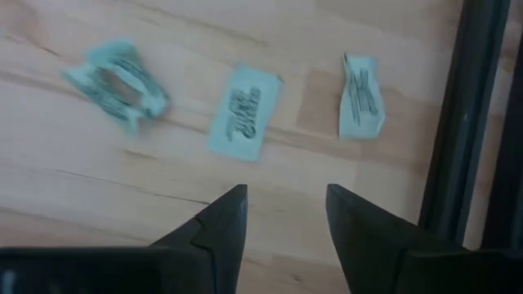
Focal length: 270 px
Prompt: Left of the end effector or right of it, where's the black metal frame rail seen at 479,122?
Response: My answer: right.

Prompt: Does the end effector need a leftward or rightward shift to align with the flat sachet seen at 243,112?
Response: Should be left.

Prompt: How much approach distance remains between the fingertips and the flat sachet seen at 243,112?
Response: 8 centimeters in the pointing direction.

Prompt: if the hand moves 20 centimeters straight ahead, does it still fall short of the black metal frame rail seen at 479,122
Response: Nope

